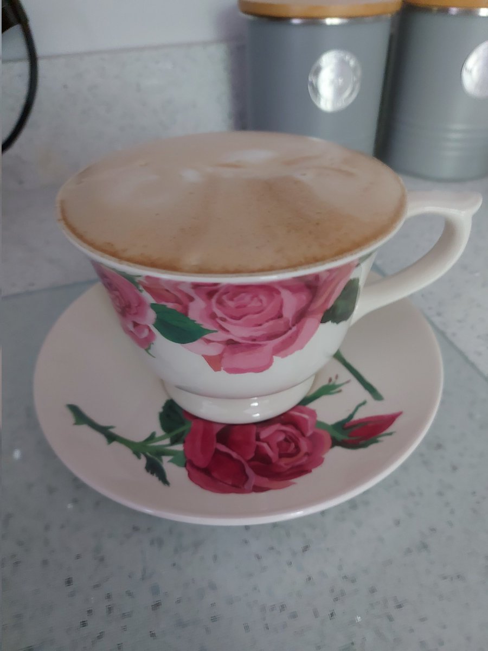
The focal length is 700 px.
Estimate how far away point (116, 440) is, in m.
0.246
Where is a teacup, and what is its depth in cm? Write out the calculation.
Pixel: (260, 311)
Edge pixels: (133, 344), (458, 256)
Apparent span = √((458 − 133)² + (344 − 256)²) = 337 px
Actual span ≈ 11.0 cm
Depth = focal length × actual span ÷ apparent span = 700 × 11.0 ÷ 337 = 22.8 cm
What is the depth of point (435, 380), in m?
0.259
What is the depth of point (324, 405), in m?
0.267
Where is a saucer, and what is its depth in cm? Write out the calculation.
Pixel: (235, 457)
Edge pixels: (40, 424), (430, 421)
Apparent span = √((430 − 40)² + (424 − 421)²) = 390 px
Actual span ≈ 14.1 cm
Depth = focal length × actual span ÷ apparent span = 700 × 14.1 ÷ 390 = 25.3 cm
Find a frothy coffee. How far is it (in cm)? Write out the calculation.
Pixel: (232, 202)
Edge pixels: (61, 207), (404, 199)
Apparent span = √((404 − 61)² + (207 − 199)²) = 343 px
Actual span ≈ 10.9 cm
Depth = focal length × actual span ÷ apparent span = 700 × 10.9 ÷ 343 = 22.2 cm
